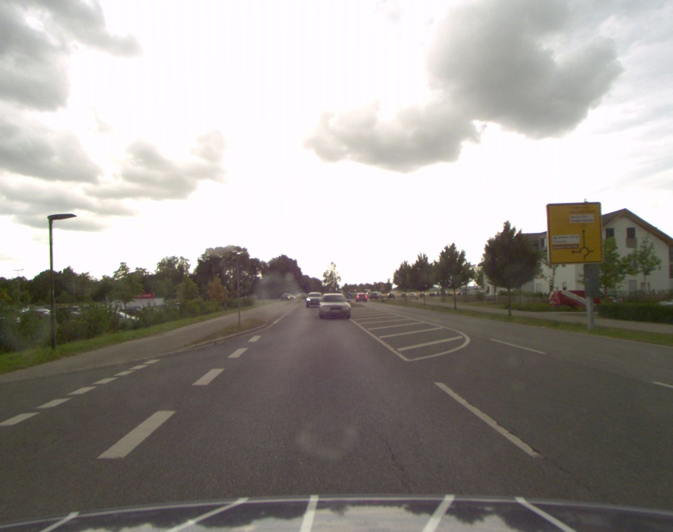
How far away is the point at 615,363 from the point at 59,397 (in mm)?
11182

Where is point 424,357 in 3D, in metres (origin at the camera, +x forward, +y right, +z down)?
(9.73, 2.11, 2.24)

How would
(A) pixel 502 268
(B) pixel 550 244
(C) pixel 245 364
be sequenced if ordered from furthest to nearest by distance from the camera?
(A) pixel 502 268, (B) pixel 550 244, (C) pixel 245 364

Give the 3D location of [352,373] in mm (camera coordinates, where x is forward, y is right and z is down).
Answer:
(7996, 302, 2187)

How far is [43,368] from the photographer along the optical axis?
386 inches

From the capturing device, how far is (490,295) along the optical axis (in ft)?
195

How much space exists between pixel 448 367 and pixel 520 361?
190cm

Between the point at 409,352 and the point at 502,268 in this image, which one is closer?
the point at 409,352

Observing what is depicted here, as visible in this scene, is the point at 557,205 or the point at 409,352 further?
the point at 557,205

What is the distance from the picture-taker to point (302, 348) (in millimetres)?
11484

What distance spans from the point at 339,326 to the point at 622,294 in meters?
40.9

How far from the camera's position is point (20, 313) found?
41.0 ft

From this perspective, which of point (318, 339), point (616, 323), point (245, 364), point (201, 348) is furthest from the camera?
point (616, 323)

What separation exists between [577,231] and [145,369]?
61.9 ft

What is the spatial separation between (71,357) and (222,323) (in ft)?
40.1

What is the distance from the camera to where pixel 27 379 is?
8.48m

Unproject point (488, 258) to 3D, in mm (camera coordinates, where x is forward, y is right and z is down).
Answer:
(29713, 10861, -394)

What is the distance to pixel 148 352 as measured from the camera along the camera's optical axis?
11.8 m

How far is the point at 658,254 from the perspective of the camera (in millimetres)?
45677

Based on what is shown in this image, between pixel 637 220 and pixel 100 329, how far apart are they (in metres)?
52.2

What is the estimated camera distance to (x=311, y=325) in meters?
18.6

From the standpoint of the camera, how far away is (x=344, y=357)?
9.76 m

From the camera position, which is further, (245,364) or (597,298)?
(597,298)
